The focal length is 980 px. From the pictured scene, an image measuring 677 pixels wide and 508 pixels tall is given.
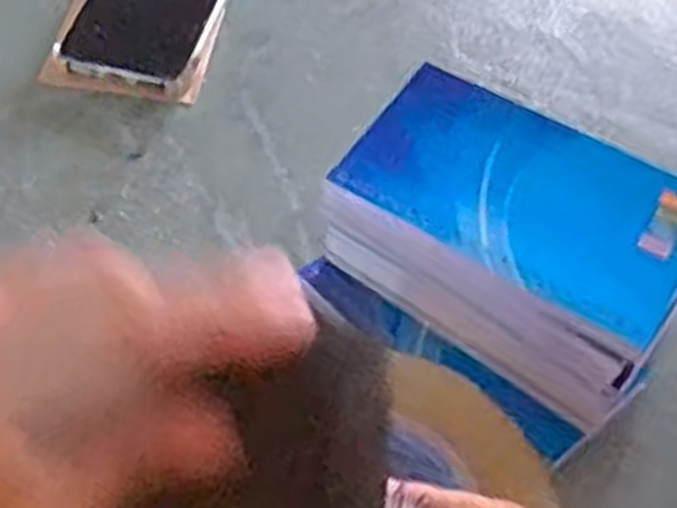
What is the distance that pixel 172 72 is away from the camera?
52.8cm

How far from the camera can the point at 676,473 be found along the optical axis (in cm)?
43.8

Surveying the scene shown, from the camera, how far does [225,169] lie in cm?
50.4

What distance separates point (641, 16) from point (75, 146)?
12.78 inches

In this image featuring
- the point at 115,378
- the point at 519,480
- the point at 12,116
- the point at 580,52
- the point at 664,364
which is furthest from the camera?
the point at 580,52

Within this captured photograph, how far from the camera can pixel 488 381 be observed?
43.7 cm

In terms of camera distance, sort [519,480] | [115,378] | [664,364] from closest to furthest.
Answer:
1. [115,378]
2. [519,480]
3. [664,364]

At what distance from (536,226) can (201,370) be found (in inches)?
8.64

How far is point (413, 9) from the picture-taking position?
1.923 feet

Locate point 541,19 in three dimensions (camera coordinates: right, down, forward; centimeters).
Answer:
(11.3, -13.4, 58.3)

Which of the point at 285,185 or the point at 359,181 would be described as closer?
the point at 359,181

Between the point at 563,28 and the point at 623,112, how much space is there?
0.07m

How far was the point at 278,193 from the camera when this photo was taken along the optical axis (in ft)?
1.63

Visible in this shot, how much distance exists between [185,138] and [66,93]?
0.07 m

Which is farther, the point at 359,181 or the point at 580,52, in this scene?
the point at 580,52

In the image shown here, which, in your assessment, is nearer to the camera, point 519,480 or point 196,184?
point 519,480

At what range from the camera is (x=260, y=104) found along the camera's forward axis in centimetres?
52.8

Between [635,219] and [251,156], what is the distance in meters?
0.19

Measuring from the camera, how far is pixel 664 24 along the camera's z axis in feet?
1.91

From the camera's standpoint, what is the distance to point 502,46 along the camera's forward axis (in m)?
0.57

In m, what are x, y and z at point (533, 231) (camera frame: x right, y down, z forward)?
(0.074, -0.010, 0.405)

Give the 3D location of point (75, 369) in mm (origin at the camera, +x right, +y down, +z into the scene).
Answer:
(-55, 25, 204)

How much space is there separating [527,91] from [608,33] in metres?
0.07
